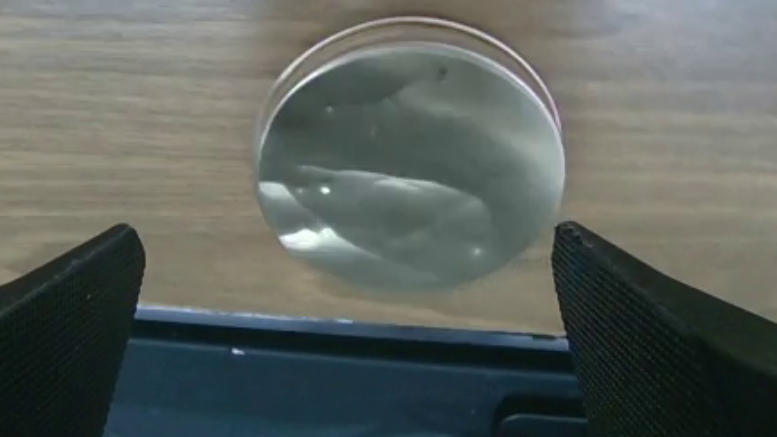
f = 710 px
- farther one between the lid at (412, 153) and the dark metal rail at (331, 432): dark metal rail
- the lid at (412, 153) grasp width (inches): 3.2
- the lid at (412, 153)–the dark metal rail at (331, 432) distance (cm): 14.5
